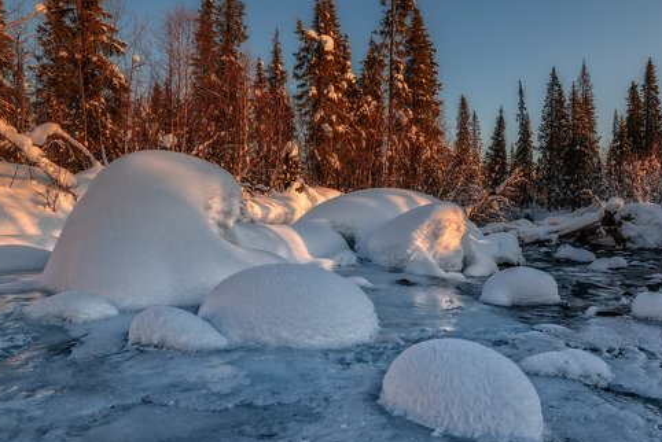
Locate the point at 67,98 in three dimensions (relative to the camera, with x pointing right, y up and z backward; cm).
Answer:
(-904, 422, -1731)

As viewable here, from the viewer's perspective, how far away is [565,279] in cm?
666

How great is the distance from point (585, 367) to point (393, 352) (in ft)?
4.17

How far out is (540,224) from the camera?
599 inches

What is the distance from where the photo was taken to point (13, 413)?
2.23 m

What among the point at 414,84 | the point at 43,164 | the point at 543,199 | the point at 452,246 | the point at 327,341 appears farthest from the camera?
the point at 543,199

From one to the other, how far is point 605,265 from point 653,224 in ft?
17.6

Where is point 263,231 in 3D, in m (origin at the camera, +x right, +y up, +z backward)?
(-0.85, -0.16, -5.95)

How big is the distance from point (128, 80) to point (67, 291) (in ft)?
39.0

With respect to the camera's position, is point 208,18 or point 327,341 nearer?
point 327,341

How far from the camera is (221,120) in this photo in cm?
1788

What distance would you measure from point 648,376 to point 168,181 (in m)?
4.43

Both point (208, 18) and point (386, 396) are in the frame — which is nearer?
point (386, 396)

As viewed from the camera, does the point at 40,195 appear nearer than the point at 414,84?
Yes

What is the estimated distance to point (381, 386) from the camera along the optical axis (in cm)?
239

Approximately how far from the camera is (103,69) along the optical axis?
685 inches

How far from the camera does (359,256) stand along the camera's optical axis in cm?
784

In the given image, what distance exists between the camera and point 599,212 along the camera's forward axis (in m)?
11.4

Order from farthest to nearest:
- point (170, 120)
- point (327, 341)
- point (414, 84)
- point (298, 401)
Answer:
point (414, 84), point (170, 120), point (327, 341), point (298, 401)

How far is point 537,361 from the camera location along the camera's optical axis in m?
2.54

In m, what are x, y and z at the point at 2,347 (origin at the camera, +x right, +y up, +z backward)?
(-2.16, -0.87, -3.21)

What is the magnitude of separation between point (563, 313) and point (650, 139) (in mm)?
37411

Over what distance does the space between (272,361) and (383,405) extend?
3.13ft
